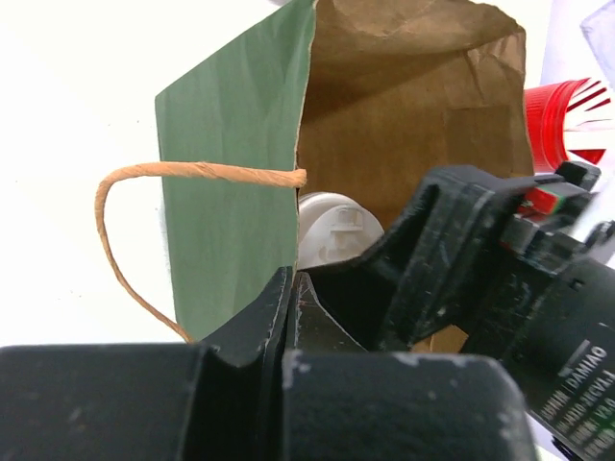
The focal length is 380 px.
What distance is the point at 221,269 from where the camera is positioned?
0.731 feet

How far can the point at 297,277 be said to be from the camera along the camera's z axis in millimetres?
134

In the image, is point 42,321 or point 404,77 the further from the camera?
point 42,321

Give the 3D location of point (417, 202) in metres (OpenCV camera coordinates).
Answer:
(0.029, -0.008, 0.098)

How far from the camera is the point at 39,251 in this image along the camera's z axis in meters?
0.314

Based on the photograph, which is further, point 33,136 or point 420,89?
point 33,136

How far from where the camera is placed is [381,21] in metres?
0.163

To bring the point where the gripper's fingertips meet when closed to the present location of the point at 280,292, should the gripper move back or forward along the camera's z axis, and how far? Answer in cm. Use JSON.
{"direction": "back", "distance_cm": 3.4}

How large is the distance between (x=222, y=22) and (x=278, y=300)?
0.342 metres

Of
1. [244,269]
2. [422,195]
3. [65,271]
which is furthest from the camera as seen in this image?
[65,271]

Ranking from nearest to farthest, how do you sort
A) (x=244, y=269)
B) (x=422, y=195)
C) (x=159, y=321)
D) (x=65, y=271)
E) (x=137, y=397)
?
(x=137, y=397)
(x=422, y=195)
(x=244, y=269)
(x=65, y=271)
(x=159, y=321)

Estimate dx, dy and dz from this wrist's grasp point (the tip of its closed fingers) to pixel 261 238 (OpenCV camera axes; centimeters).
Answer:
(-1.5, -1.5, 2.2)

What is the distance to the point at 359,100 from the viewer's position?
0.866 ft

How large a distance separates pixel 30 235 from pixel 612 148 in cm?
60.0

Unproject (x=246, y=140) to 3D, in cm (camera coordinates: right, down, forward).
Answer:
(-2.8, -4.5, 18.0)

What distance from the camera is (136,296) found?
354 mm

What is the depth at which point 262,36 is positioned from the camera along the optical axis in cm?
16.2

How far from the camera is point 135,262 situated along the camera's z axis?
35.2cm

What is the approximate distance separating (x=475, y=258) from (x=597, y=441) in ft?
0.200

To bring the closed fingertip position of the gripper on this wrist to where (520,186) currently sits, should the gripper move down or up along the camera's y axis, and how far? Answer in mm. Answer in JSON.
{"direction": "up", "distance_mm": 30}

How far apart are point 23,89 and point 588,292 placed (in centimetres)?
37.9

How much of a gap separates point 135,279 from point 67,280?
55 millimetres

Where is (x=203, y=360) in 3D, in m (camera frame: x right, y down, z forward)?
(-0.010, 0.013, 0.038)

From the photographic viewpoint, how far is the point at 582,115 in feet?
1.420

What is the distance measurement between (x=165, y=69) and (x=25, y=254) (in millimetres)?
200

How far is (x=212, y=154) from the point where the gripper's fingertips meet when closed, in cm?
9.9
